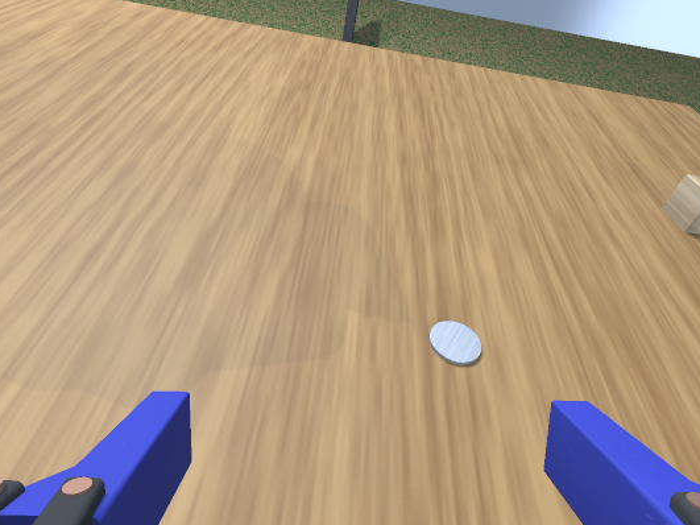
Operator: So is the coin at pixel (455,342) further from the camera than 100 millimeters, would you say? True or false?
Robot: true
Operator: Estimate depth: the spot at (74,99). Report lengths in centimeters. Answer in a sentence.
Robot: The spot at (74,99) appears at a camera distance of 32.6 centimeters.
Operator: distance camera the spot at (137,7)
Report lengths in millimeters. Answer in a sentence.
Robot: From where the picture was taken, the spot at (137,7) is about 497 millimeters away.
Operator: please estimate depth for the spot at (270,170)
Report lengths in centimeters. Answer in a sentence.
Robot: The distance between the lens and the spot at (270,170) is 29.9 centimeters.
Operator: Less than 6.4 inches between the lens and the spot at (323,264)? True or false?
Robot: false
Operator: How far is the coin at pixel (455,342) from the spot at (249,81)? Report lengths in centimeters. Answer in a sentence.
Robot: Between the coin at pixel (455,342) and the spot at (249,81), the distance is 29.7 centimeters.
